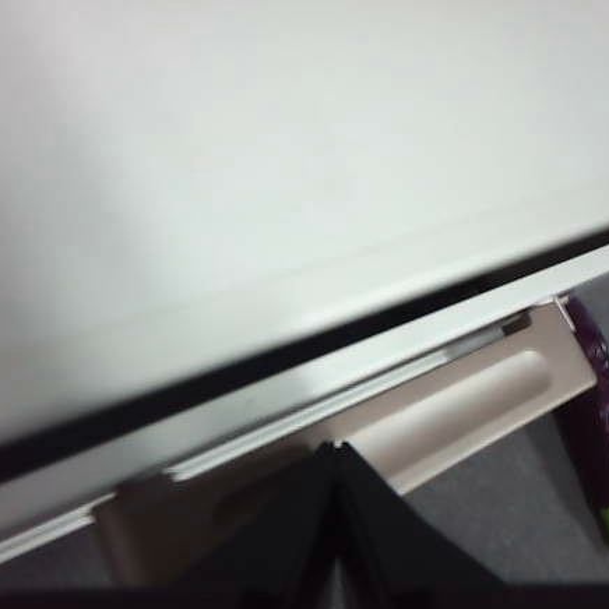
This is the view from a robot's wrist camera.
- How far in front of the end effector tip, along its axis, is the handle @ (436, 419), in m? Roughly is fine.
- Approximately 0.03 m.
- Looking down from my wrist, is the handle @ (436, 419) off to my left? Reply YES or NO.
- NO.
